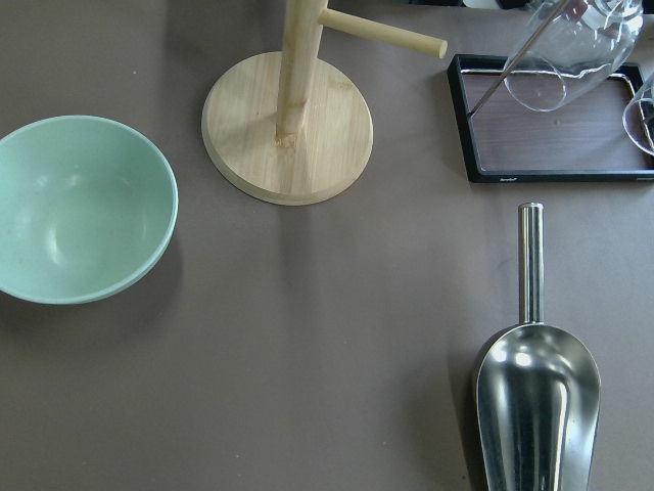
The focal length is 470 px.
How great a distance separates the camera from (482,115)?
0.455 meters

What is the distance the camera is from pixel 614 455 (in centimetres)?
37.0

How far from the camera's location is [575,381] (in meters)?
0.348

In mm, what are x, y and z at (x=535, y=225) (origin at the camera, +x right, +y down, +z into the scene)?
(160, -14, 364)

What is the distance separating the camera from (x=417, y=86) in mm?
459

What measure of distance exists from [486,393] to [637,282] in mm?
199

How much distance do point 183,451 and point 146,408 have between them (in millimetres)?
39

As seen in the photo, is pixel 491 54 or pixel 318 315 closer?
pixel 318 315

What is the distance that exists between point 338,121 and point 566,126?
0.761ft

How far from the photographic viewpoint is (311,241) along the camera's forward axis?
1.272 ft

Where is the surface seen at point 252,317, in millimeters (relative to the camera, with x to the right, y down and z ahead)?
(-57, 56, 360)

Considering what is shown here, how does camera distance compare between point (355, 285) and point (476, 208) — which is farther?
point (476, 208)

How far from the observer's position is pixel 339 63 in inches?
17.81

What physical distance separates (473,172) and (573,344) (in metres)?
0.167

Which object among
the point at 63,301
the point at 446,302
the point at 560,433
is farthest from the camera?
the point at 446,302

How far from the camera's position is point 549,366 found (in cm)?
35.5

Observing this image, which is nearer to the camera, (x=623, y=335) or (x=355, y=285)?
(x=355, y=285)

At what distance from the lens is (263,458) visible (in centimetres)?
32.9

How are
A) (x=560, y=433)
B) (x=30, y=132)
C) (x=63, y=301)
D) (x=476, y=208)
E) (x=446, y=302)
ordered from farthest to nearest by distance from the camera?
(x=476, y=208)
(x=446, y=302)
(x=560, y=433)
(x=30, y=132)
(x=63, y=301)

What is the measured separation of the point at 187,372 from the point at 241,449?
66 mm

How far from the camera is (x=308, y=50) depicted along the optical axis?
313mm

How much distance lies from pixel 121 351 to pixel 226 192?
14.5 cm

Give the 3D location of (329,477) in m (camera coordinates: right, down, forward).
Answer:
(0.001, 0.164, 0.332)
